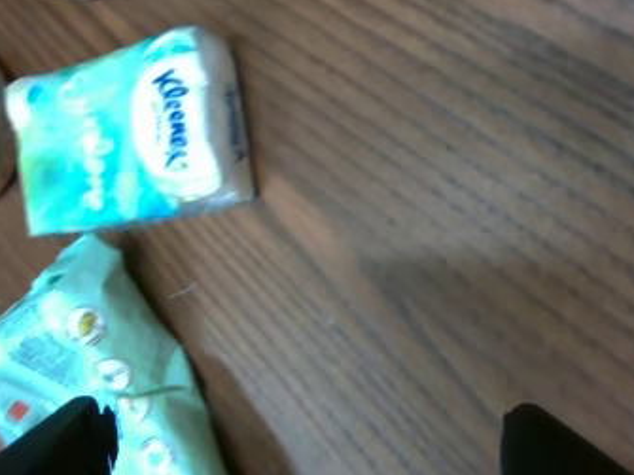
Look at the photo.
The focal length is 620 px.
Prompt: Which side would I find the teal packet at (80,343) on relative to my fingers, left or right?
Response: Left.

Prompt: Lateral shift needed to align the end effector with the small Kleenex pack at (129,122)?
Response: 0.057 meters left.

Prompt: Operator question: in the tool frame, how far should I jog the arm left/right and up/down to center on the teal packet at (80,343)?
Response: 0.075 meters left, then 0.047 meters down.

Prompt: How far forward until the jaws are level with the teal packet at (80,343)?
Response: Approximately 0.084 meters.

